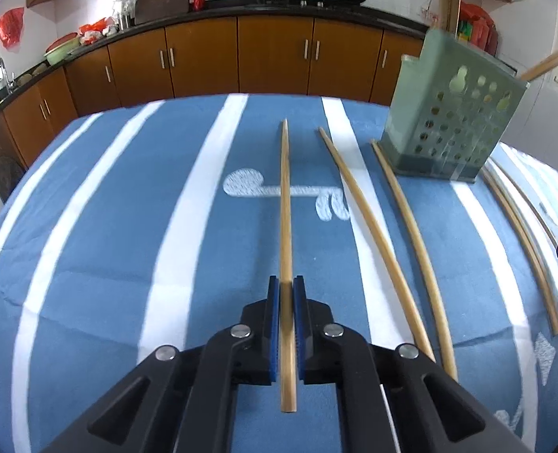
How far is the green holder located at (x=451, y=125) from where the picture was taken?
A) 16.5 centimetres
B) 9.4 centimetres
A

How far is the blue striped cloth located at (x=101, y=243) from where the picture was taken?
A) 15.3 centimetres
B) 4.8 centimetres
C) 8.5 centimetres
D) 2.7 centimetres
A

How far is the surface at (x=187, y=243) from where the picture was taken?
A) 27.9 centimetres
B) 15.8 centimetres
B

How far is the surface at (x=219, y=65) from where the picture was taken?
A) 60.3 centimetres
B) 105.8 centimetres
B

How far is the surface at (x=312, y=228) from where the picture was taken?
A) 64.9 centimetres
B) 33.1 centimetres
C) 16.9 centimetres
C

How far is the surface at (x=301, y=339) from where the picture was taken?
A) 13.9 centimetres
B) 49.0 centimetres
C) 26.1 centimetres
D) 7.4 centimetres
D

